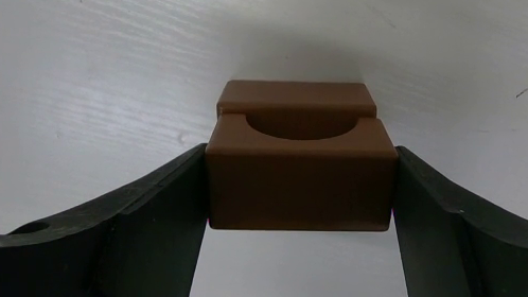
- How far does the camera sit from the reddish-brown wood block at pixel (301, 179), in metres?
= 0.127
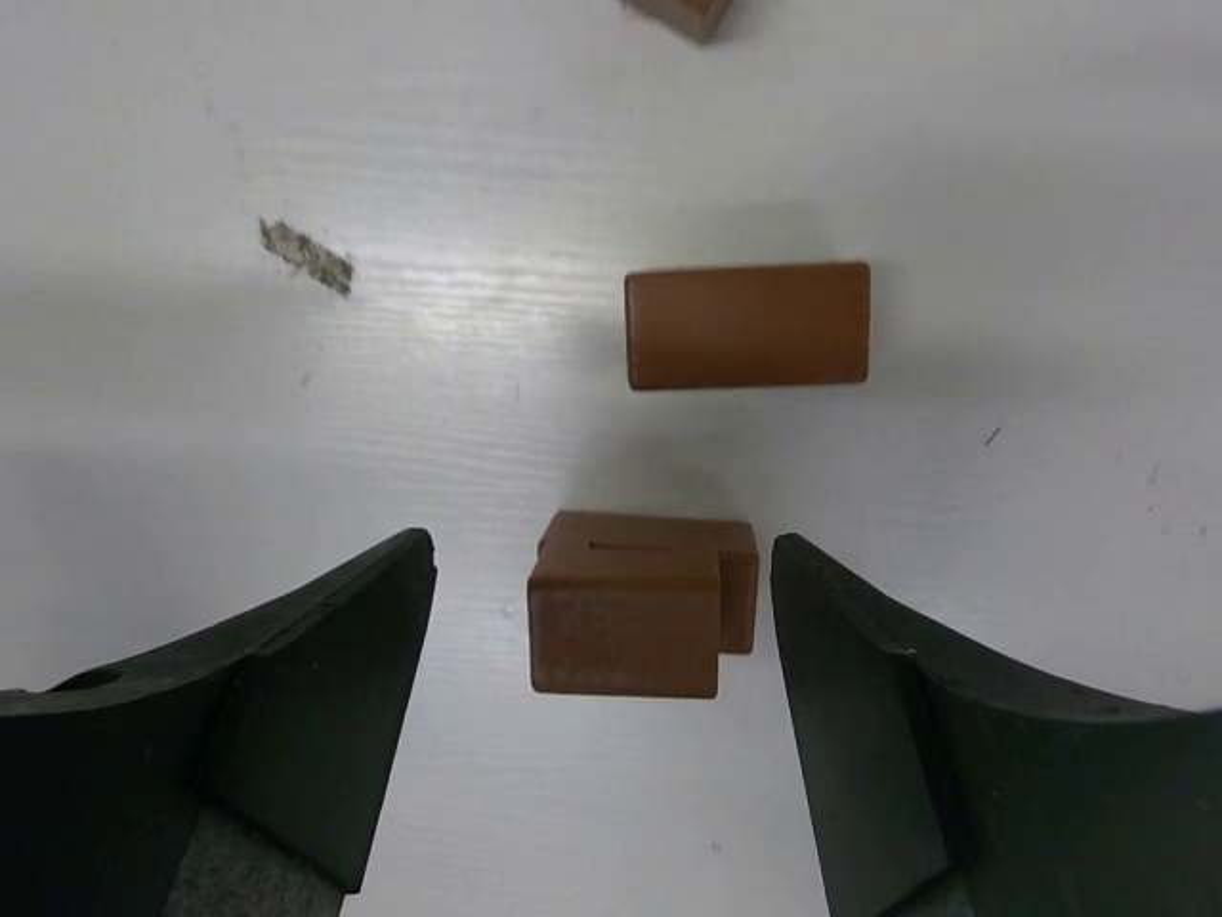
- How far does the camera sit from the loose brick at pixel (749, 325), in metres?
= 0.183
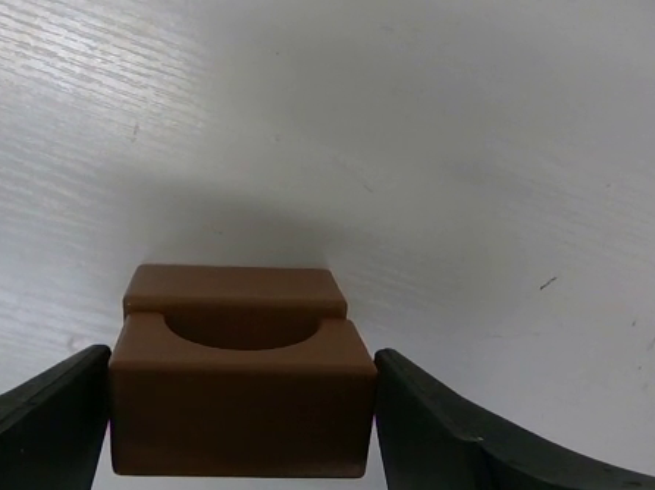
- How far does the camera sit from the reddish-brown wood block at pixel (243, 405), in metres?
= 0.127
